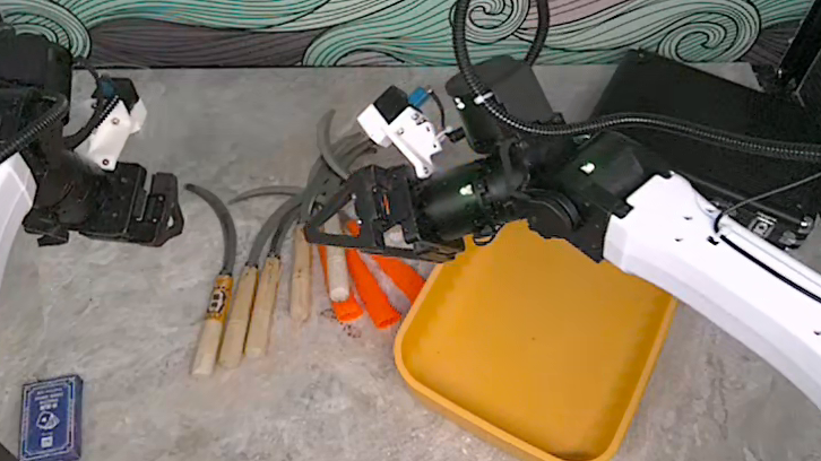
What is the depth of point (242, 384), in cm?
92.6
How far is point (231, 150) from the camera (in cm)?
113.9
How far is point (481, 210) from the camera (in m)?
0.647
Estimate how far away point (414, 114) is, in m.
0.708
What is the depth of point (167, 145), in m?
1.147
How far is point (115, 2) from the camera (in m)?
1.180
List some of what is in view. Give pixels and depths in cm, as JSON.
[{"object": "blue playing card box", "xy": [52, 407], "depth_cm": 88.4}]
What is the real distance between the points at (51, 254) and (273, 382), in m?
0.341
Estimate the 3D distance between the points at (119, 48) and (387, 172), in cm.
71.3
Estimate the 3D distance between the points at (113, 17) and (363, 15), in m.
0.365
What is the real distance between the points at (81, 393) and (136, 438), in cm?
8.5
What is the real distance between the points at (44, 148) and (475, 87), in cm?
30.8
